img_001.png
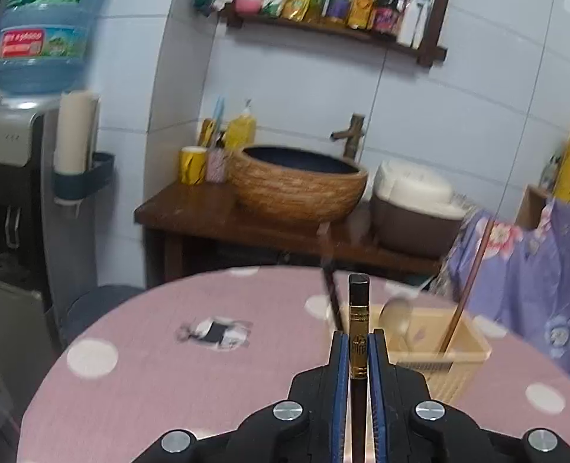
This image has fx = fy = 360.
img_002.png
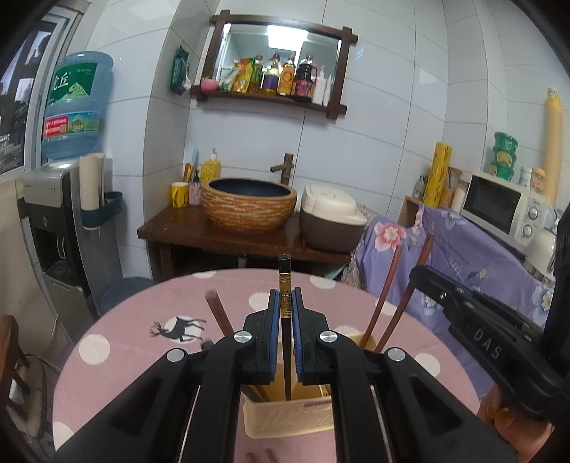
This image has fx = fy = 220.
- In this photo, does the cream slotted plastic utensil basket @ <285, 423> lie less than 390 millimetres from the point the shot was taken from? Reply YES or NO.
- YES
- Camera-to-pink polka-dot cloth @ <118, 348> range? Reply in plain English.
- Estimated at 258 millimetres.
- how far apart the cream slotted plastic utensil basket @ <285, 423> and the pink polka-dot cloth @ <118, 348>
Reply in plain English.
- Around 302 millimetres.
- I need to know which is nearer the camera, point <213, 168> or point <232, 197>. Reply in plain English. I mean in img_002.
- Point <232, 197>.
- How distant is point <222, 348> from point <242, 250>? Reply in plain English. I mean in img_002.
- About 663 millimetres apart.
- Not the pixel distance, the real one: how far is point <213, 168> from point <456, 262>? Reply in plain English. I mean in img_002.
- Estimated: 1195 millimetres.
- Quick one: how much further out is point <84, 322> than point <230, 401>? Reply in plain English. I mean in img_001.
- Point <84, 322> sits 449 millimetres further back.
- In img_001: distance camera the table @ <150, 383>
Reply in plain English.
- I'd estimate 382 millimetres.
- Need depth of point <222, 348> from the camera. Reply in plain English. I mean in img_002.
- 70 millimetres, roughly.
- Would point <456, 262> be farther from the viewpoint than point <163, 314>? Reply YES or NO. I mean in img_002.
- YES
